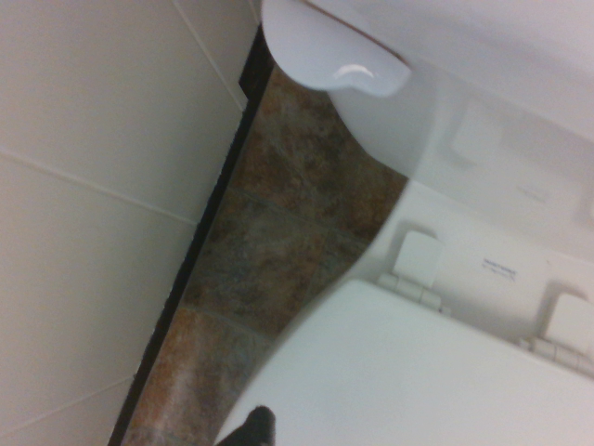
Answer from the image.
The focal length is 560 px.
1. Depth to the spot at column 492, row 275, please. Spell it out.
fifty-two centimetres
2. Need depth of the spot at column 340, row 318 from the camera. Spell it out.
forty-eight centimetres
3. Which is the far one, the spot at column 3, row 382 or the tiled floor @ column 289, row 215?
the tiled floor @ column 289, row 215
4. Which one is deeper in the image, the lid @ column 418, row 381 or the spot at column 485, row 16?
the lid @ column 418, row 381
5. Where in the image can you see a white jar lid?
not in the image
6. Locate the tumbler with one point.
no tumbler in this image
